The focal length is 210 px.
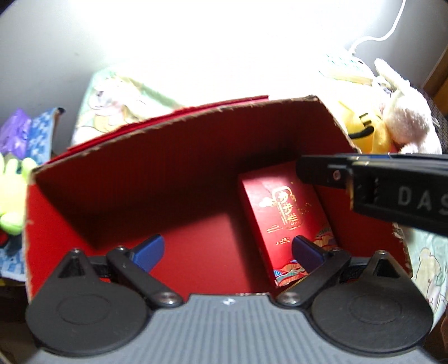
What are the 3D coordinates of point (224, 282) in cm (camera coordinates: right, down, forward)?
(-0.8, 10.9, 21.8)

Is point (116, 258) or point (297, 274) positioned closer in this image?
point (116, 258)

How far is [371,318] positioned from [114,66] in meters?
0.611

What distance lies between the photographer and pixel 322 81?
0.408 m

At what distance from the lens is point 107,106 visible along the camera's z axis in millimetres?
336

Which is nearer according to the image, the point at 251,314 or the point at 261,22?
the point at 251,314

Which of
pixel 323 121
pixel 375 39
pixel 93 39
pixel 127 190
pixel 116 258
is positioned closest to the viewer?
pixel 116 258

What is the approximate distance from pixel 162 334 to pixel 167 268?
0.641 ft

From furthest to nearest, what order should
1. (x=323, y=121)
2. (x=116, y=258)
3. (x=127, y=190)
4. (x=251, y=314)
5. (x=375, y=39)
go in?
(x=375, y=39), (x=127, y=190), (x=323, y=121), (x=116, y=258), (x=251, y=314)

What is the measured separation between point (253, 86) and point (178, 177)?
261 mm

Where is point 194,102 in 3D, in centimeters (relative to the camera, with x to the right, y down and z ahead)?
(-6.6, -14.9, 34.6)

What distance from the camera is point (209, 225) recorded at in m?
0.247

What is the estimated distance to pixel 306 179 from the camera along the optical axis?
0.402 feet

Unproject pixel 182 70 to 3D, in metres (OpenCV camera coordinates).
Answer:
(-0.107, -0.252, 0.395)

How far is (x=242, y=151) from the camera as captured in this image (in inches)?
8.88

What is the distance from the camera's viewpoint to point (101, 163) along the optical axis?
159 millimetres

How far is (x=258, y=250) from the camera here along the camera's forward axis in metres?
0.235

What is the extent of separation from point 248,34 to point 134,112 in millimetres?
376

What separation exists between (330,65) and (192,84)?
32.5 cm

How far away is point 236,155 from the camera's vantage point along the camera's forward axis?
228mm

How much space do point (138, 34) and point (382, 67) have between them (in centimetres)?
50.0

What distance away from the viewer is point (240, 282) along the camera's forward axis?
0.718 feet

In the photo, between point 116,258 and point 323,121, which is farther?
point 323,121
